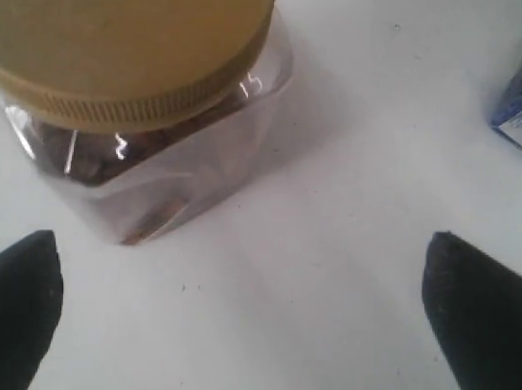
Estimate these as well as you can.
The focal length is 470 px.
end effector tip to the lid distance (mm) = 70
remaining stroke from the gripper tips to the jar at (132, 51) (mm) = 21
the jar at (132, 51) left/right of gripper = left
